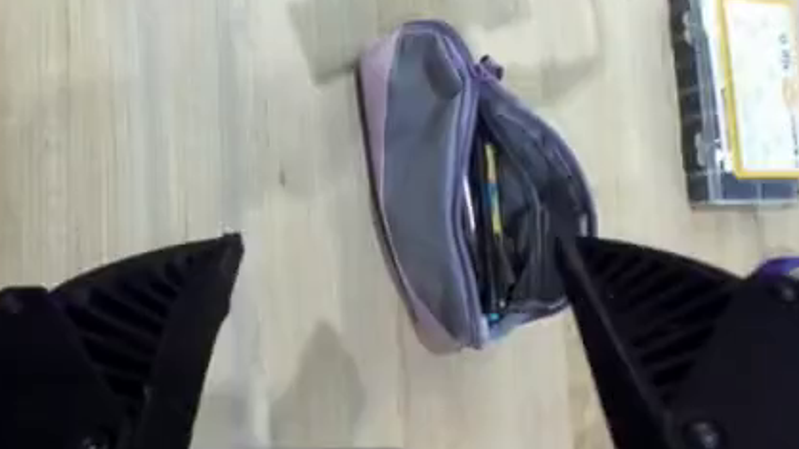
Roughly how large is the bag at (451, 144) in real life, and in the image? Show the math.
Actual span ≈ 21.2 cm
Endpoints: (400, 29), (530, 320)
Span in the image = √((530 − 400)² + (320 − 29)²) = 319 px
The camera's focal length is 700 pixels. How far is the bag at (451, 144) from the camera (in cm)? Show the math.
Depth = focal length × actual span / span in the image = 700 × 21.2 / 319 = 46.5 cm
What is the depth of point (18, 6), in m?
0.418
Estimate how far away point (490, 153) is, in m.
0.463
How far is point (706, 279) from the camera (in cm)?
14.5
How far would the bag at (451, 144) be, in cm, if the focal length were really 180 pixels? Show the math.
Depth = focal length × actual span / span in the image = 180 × 21.2 / 319 = 12.0 cm
